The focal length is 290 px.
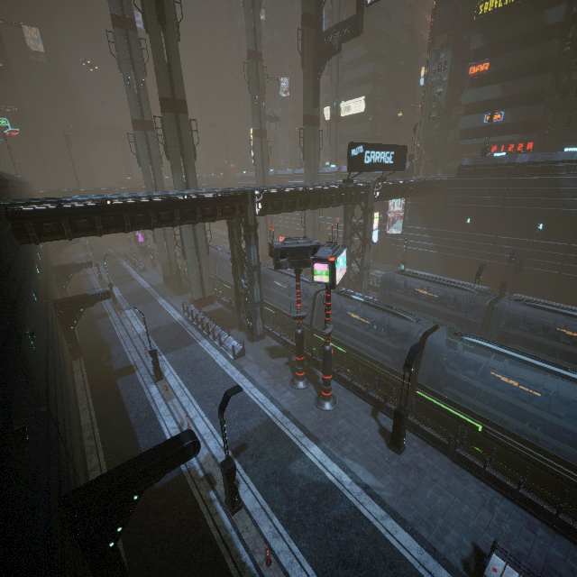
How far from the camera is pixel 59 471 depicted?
332 inches

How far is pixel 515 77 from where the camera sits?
34.7m

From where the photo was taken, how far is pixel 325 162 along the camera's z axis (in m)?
62.8

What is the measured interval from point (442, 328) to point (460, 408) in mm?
4063

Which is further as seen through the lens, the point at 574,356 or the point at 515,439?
the point at 574,356

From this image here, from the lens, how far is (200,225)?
28.4 meters

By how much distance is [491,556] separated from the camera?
31.5 ft

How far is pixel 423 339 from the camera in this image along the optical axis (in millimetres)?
15695

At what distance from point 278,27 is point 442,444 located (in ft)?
283

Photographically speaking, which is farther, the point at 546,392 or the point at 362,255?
the point at 362,255

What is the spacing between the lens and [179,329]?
26.6 metres

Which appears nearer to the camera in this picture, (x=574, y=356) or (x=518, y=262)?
(x=574, y=356)

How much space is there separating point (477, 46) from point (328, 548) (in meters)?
52.8

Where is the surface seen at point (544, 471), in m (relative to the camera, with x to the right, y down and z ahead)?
(10.65, 7.62, 11.98)

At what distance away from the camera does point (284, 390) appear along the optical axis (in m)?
18.5

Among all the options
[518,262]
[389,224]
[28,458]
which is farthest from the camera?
[389,224]

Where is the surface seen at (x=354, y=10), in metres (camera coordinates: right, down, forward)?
(11.41, -47.87, 49.66)

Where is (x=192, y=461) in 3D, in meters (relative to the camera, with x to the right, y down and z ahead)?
(-4.69, 8.42, 14.08)

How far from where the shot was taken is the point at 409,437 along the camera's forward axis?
14891mm

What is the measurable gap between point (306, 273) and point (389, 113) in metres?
39.4

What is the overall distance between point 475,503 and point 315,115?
35.9 metres

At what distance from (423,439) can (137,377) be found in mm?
18393

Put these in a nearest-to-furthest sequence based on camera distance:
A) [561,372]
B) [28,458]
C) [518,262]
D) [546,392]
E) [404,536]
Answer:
[28,458] → [404,536] → [561,372] → [546,392] → [518,262]
